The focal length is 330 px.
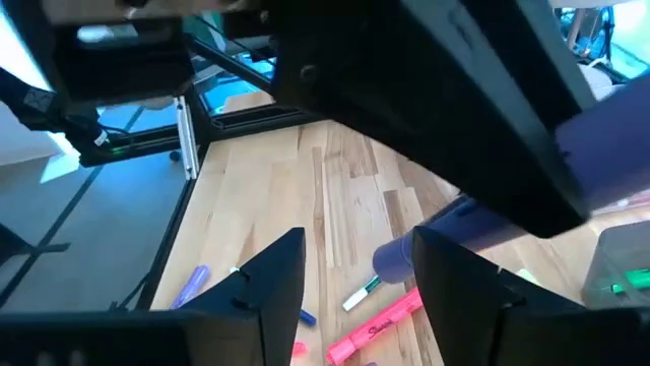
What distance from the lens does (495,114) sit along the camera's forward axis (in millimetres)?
65

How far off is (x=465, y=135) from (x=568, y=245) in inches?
15.08

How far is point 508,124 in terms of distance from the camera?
6.5 cm

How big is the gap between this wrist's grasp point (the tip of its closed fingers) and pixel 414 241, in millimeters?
17

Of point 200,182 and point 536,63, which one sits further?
point 200,182

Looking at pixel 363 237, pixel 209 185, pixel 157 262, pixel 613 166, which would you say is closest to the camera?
pixel 613 166

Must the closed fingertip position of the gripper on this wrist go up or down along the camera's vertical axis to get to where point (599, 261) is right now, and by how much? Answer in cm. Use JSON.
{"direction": "down", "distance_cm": 4.9}

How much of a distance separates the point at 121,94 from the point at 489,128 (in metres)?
0.090

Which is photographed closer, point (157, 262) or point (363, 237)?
point (363, 237)

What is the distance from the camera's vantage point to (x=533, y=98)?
0.265 feet

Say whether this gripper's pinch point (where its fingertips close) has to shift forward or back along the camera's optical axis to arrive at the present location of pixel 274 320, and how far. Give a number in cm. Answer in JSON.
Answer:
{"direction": "back", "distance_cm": 4.1}

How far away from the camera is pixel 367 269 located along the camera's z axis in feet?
1.287

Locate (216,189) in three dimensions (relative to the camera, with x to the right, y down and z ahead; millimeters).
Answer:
(-195, 10, 558)

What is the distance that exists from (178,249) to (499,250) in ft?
1.404

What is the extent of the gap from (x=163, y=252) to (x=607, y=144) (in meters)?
0.520

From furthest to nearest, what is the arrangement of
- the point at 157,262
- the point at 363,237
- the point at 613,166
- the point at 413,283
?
the point at 157,262 > the point at 363,237 > the point at 413,283 > the point at 613,166

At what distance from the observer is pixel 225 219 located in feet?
1.647

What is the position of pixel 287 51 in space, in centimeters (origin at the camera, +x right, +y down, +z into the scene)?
(-1.0, -3.0, 7.5)

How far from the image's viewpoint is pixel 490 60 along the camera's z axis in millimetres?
69

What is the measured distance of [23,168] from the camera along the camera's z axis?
8.195 feet

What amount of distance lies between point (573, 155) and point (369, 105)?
0.046m

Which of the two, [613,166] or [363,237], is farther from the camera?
[363,237]

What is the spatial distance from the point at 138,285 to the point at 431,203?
0.404 meters

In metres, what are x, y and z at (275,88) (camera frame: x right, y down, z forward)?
(-0.014, -0.024, 0.085)

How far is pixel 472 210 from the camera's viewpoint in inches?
3.54

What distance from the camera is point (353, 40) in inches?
2.94

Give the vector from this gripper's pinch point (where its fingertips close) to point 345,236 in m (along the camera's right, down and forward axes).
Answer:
(0.008, 0.051, 0.326)
